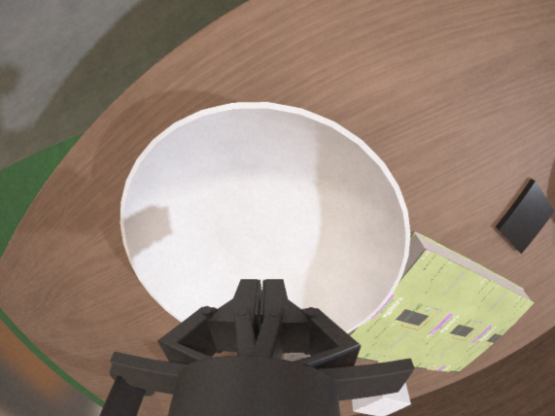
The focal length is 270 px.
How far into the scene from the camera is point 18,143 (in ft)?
1.612

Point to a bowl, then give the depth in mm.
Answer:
(264, 213), 203 mm

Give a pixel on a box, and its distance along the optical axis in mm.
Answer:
(382, 403), 270 mm

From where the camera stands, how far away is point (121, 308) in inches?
11.14

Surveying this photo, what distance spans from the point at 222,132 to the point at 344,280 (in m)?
0.144

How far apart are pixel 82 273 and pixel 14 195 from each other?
5.170 ft

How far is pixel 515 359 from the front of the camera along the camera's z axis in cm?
39.4

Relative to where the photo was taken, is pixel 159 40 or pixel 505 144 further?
pixel 159 40

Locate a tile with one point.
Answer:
(526, 217)

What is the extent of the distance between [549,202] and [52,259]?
0.579 m

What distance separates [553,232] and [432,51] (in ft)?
0.825

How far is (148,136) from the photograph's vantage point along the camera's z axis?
7.30 inches

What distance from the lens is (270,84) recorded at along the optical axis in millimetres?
164

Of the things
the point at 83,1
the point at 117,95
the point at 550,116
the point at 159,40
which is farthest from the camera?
the point at 117,95

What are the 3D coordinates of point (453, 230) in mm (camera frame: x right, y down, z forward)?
(153, 20, 201)

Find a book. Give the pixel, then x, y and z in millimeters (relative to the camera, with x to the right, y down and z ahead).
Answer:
[441, 311], at (154, 98, 210)

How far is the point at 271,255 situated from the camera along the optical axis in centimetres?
22.0

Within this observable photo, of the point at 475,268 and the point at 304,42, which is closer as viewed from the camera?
the point at 304,42

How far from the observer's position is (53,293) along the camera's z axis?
0.970 feet

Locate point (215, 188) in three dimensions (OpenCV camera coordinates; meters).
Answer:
(-0.046, -0.015, 0.195)

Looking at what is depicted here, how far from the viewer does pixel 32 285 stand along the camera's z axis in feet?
0.982
